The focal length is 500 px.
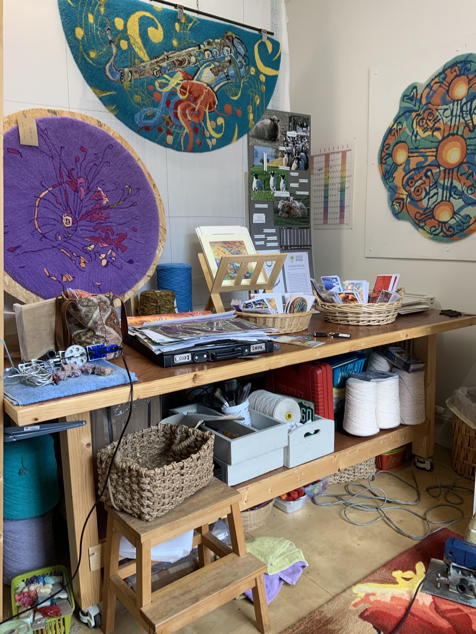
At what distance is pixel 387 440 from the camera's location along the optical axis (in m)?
2.13

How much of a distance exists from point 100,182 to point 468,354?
6.50ft

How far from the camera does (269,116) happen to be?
105 inches

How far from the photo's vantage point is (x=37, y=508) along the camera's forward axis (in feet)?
4.96

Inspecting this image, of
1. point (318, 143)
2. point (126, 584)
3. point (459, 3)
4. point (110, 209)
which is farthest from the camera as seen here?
point (318, 143)

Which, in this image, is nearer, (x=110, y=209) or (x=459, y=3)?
(x=110, y=209)

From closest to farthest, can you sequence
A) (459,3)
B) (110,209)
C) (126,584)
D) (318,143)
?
1. (126,584)
2. (110,209)
3. (459,3)
4. (318,143)

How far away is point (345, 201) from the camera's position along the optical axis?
311 cm

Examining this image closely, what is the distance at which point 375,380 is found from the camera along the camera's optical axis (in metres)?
2.10

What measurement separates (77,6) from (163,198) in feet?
2.76

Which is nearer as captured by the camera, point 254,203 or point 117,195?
point 117,195

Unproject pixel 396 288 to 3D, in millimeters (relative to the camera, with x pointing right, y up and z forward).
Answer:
(750, 134, 2346)

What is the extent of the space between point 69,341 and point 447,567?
1416 mm

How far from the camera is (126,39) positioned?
85.2 inches

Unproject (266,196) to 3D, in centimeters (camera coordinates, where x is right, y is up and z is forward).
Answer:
(15, 65, 269)

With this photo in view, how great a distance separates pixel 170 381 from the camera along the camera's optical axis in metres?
1.38

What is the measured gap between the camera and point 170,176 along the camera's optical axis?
2.40 meters

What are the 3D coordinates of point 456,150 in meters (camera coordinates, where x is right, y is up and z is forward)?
(1.10, 0.84, 2.48)

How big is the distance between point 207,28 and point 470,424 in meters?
2.24

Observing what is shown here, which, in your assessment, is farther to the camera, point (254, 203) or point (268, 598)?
point (254, 203)

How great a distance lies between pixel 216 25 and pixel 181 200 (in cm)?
88

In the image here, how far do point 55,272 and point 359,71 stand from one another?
2200mm

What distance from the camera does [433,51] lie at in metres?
2.53
